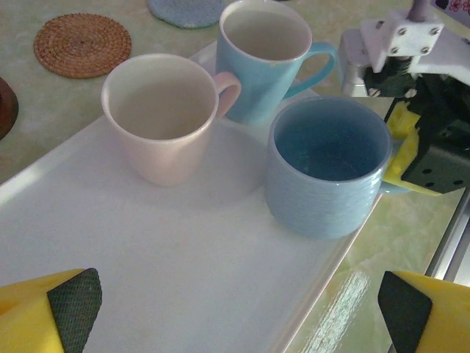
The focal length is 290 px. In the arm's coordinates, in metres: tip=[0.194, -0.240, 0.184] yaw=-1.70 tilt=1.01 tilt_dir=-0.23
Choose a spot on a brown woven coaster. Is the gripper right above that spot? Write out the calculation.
Brown woven coaster: at (82, 44)
Spot straight below the gripper: (207, 304)
Gap right in the image ≈ -0.168 m
Gap up in the image ≈ 0.279 m
Image right, in the arm's axes = (cos(yaw), sin(yaw)) = (cos(-1.70), sin(-1.70)) = (-0.129, -0.992)
Image up, in the arm's axes = (-sin(yaw), cos(yaw)) = (0.992, -0.129)
Move = gap right × image right + gap up × image up = -0.168 × (-0.129, -0.992) + 0.279 × (0.992, -0.129) = (0.298, 0.131) m
Target = tip + move = (0.194, -0.240) + (0.298, 0.131) = (0.492, -0.109) m
Distance to move = √(0.298² + 0.131²) = 0.326 m
Lined up (within 0.02 m)? 0.326 ≥ 0.02, so no
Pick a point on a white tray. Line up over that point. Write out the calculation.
White tray: at (147, 272)
Spot straight below the gripper: (207, 304)
Gap right in the image ≈ -0.053 m
Gap up in the image ≈ 0.023 m
Image right, in the arm's axes = (cos(yaw), sin(yaw)) = (cos(-1.70), sin(-1.70)) = (-0.129, -0.992)
Image up, in the arm's axes = (-sin(yaw), cos(yaw)) = (0.992, -0.129)
Move = gap right × image right + gap up × image up = -0.053 × (-0.129, -0.992) + 0.023 × (0.992, -0.129) = (0.030, 0.050) m
Target = tip + move = (0.194, -0.240) + (0.030, 0.050) = (0.224, -0.190) m
Distance to move = √(0.030² + 0.050²) = 0.058 m
Lined up to begin with (within 0.02 m)? 0.058 ≥ 0.02, so no
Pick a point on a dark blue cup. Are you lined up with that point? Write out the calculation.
Dark blue cup: at (328, 168)
Spot straight below the gripper: (207, 304)
Gap right in the image ≈ 0.117 m
Gap up in the image ≈ 0.133 m
Image right, in the arm's axes = (cos(yaw), sin(yaw)) = (cos(-1.70), sin(-1.70)) = (-0.129, -0.992)
Image up, in the arm's axes = (-sin(yaw), cos(yaw)) = (0.992, -0.129)
Move = gap right × image right + gap up × image up = 0.117 × (-0.129, -0.992) + 0.133 × (0.992, -0.129) = (0.117, -0.133) m
Target = tip + move = (0.194, -0.240) + (0.117, -0.133) = (0.311, -0.373) m
Distance to move = √(0.117² + (-0.133)²) = 0.177 m
Lined up (within 0.02 m)? 0.177 ≥ 0.02, so no
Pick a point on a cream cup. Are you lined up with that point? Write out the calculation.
Cream cup: at (163, 114)
Spot straight below the gripper: (207, 304)
Gap right in the image ≈ -0.054 m
Gap up in the image ≈ 0.157 m
Image right, in the arm's axes = (cos(yaw), sin(yaw)) = (cos(-1.70), sin(-1.70)) = (-0.129, -0.992)
Image up, in the arm's axes = (-sin(yaw), cos(yaw)) = (0.992, -0.129)
Move = gap right × image right + gap up × image up = -0.054 × (-0.129, -0.992) + 0.157 × (0.992, -0.129) = (0.163, 0.033) m
Target = tip + move = (0.194, -0.240) + (0.163, 0.033) = (0.357, -0.207) m
Distance to move = √(0.163² + 0.033²) = 0.166 m
Lined up (within 0.02 m)? 0.166 ≥ 0.02, so no
